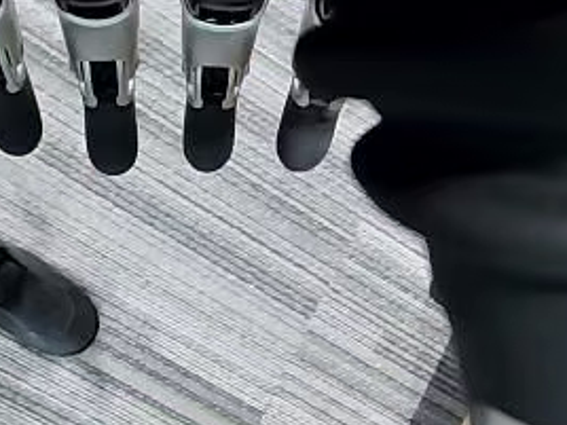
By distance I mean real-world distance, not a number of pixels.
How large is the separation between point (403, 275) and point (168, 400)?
0.25 meters

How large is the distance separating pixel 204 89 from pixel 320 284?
453 millimetres

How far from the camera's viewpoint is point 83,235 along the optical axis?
54.6cm

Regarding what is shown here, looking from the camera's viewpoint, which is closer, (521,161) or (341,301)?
(521,161)

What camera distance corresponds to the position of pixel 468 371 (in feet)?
0.23

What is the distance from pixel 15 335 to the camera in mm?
500

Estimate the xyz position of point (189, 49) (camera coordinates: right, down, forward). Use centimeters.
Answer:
(-2.4, -4.1, 17.3)

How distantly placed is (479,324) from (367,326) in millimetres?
578

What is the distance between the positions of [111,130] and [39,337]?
36.6 centimetres

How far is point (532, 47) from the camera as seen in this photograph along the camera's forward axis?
0.05 meters

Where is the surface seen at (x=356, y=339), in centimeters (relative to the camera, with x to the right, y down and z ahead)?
(6.6, 11.8, 62.7)

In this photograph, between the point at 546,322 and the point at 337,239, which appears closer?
the point at 546,322

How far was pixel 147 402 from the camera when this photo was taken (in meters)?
0.55

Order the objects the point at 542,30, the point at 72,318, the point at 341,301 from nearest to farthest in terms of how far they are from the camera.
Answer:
the point at 542,30, the point at 72,318, the point at 341,301

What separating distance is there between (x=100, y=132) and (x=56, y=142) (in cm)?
38.7

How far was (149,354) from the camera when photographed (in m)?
0.55

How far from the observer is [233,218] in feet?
1.97

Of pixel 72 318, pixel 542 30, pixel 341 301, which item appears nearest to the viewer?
pixel 542 30

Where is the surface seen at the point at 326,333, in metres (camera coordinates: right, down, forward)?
(0.039, 0.111, 0.617)

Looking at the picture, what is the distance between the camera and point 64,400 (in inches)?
20.47

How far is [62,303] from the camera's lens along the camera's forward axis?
1.679ft

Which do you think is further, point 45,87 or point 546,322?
point 45,87
